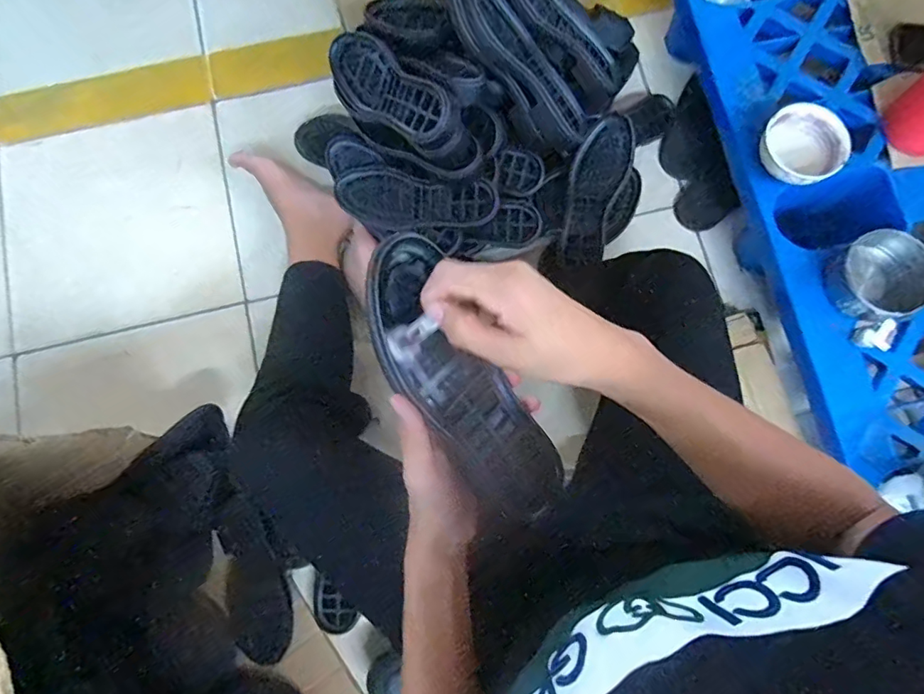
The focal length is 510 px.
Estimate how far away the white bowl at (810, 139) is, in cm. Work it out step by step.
Edge pixels: (758, 145), (851, 145)
Physical size ≈ 13.5 cm
Size in pixels = 851 - 758 = 93 px
Depth = focal length × physical size / size in pixels = 510 × 13.5 / 93 = 74.0 cm
